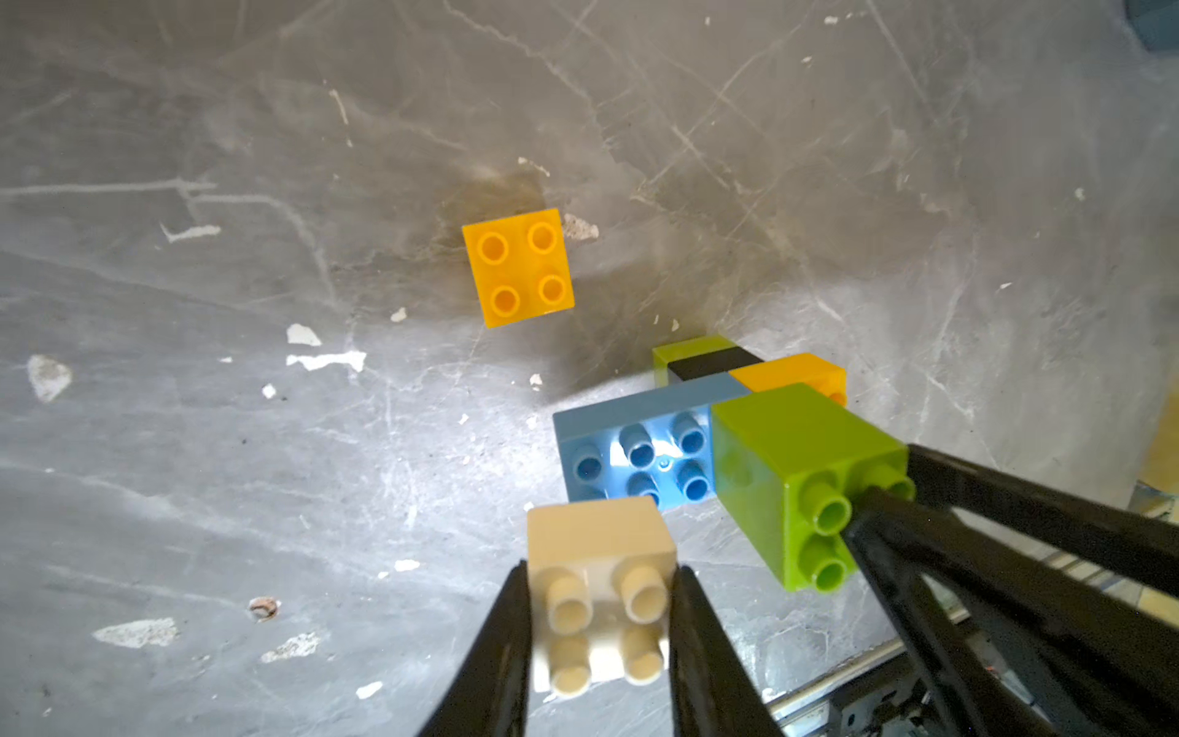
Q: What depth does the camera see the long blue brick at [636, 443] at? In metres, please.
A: 0.122 m
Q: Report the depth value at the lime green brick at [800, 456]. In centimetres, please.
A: 9.9 cm
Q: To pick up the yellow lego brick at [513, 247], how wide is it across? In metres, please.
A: 0.031 m
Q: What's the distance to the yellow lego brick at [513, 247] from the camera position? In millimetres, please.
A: 133 mm
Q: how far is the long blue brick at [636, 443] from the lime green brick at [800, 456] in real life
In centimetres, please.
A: 4.4 cm
